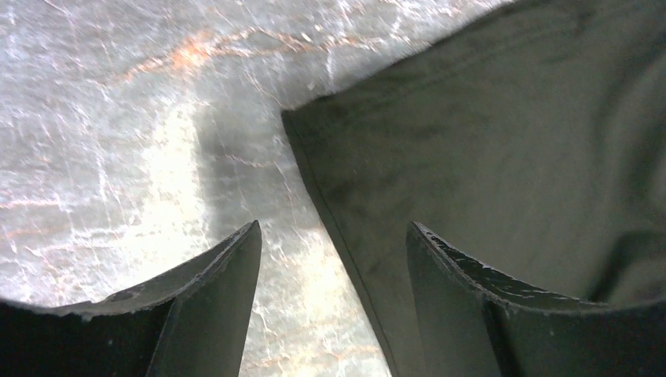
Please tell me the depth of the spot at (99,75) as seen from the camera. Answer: 13.9 centimeters
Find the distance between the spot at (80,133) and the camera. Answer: 14.2 centimeters
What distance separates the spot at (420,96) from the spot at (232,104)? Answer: 9.1 centimeters
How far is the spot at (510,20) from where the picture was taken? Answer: 17.0 centimeters
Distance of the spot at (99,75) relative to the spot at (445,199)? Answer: 17.4 centimeters
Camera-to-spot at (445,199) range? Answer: 18.9 centimeters
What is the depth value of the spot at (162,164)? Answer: 15.2 centimeters
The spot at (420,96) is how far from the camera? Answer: 17.0 centimeters
